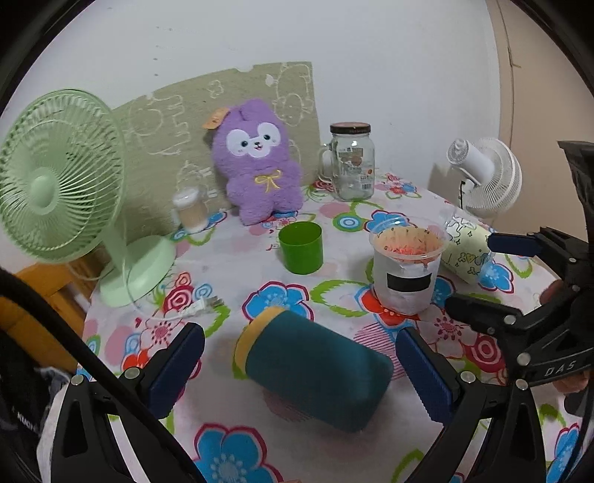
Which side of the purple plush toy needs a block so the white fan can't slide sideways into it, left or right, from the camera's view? right
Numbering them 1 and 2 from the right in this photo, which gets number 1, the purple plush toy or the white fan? the white fan
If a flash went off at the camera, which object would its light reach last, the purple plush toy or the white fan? the white fan
